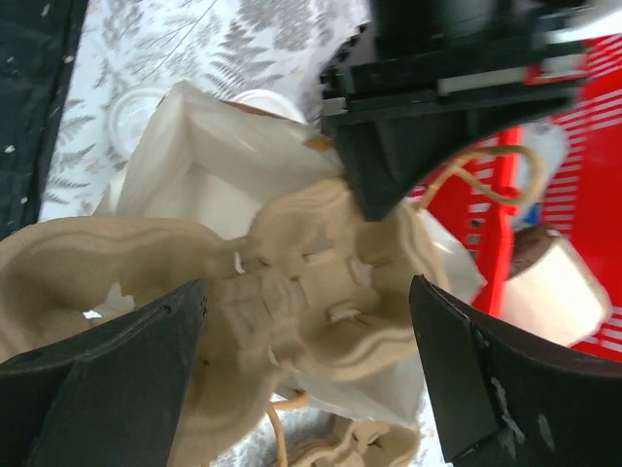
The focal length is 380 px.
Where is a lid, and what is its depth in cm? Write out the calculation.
Location: (130, 112)
Edge pixels: (113, 146), (146, 85)
Apparent span = √((146 − 113)² + (146 − 85)²) = 69 px
True span ≈ 7.9 cm
Distance = focal length × true span / apparent span = 380 × 7.9 / 69 = 43.5 cm
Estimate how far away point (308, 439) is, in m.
0.503
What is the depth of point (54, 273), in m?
0.148
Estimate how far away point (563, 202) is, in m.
0.574
